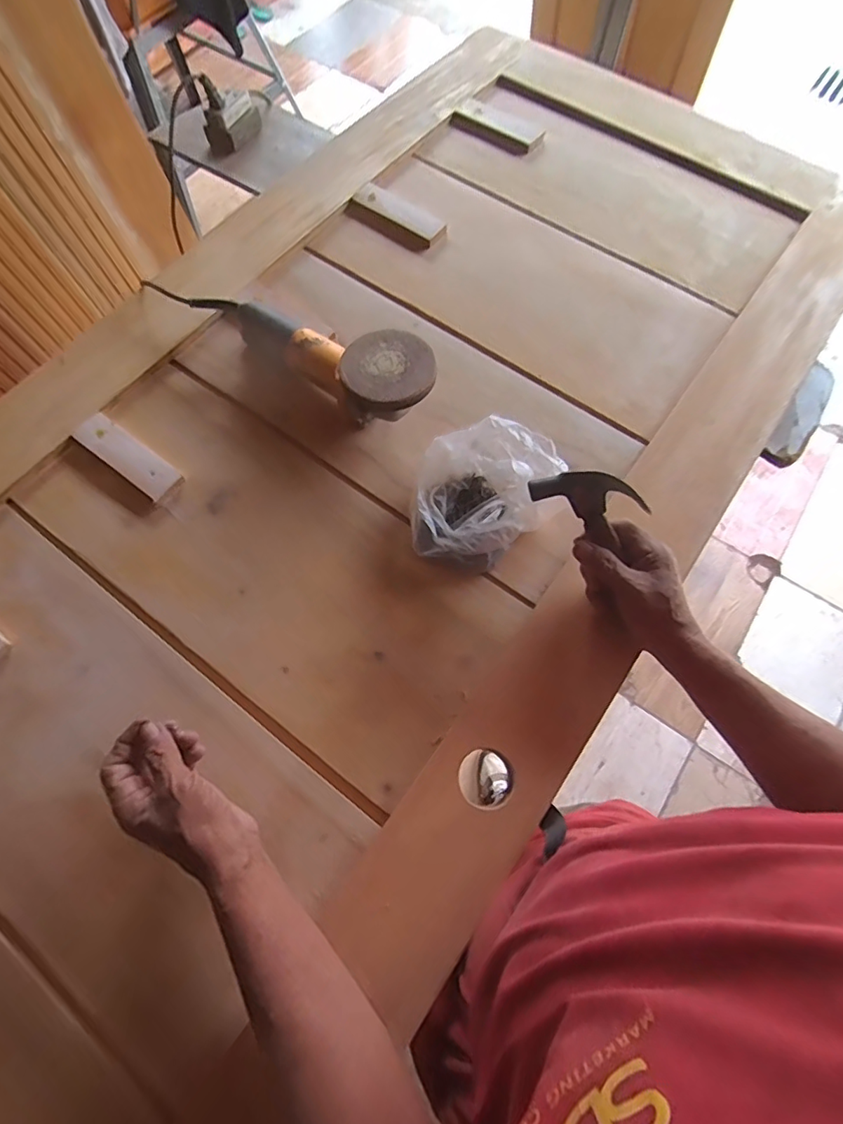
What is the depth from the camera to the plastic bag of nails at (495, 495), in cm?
56.5
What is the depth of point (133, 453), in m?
0.61
